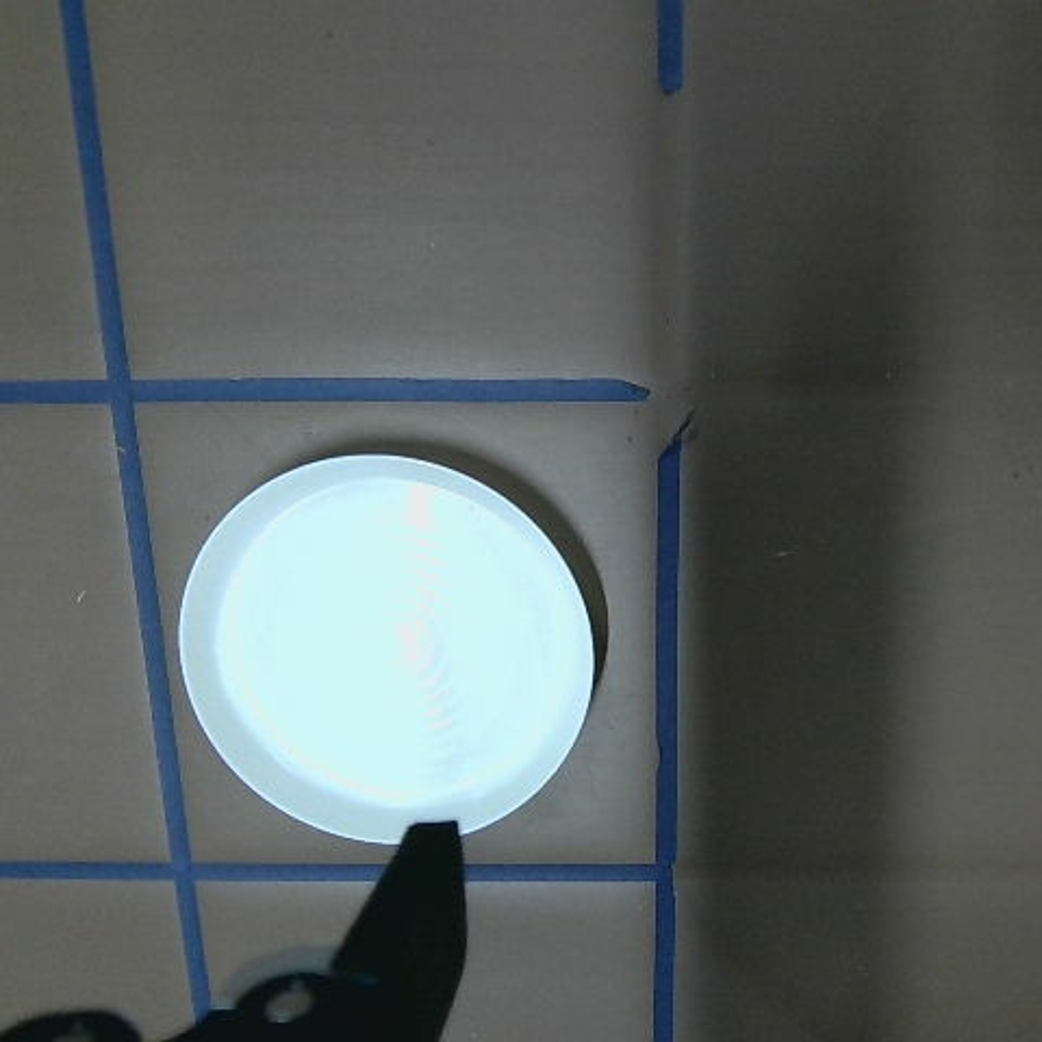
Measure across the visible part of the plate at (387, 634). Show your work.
Actual size ≈ 18.6 cm
Edge pixels: (185, 675), (587, 618)
Apparent size = √((587 - 185)² + (675 - 618)²) = 406 px
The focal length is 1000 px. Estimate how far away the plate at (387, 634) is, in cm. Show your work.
Depth = focal length × actual size / apparent size = 1000 × 18.6 / 406 = 45.8 cm
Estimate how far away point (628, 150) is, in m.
0.408
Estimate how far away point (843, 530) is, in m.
0.447
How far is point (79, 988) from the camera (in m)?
0.513
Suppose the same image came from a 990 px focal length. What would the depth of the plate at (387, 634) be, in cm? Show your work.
Depth = focal length × actual size / apparent size = 990 × 18.6 / 406 = 45.4 cm
